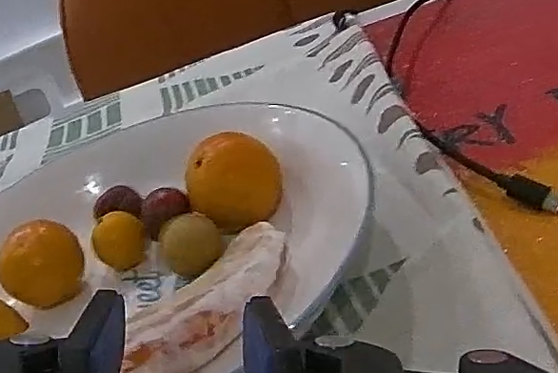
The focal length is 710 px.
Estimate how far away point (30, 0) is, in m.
1.710
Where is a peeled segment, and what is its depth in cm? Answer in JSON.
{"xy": [194, 324], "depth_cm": 22.9}
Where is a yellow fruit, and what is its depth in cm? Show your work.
Pixel: (41, 264)
Endpoints: (34, 306), (47, 220)
Size in pixels = √((47 − 34)² + (306 − 220)²) = 87 px
Physical size ≈ 3.8 cm
Depth = focal length × physical size / size in pixels = 710 × 3.8 / 87 = 31.0 cm
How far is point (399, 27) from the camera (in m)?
0.458
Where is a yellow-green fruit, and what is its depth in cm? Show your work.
Pixel: (120, 234)
Endpoints: (118, 211), (118, 270)
Size in pixels = 270 − 211 = 59 px
Physical size ≈ 2.6 cm
Depth = focal length × physical size / size in pixels = 710 × 2.6 / 59 = 31.3 cm
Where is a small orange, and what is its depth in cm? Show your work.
Pixel: (231, 169)
Endpoints: (189, 198), (277, 161)
Size in pixels = √((277 − 189)² + (198 − 161)²) = 95 px
Physical size ≈ 3.9 cm
Depth = focal length × physical size / size in pixels = 710 × 3.9 / 95 = 29.1 cm
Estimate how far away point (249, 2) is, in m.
0.769
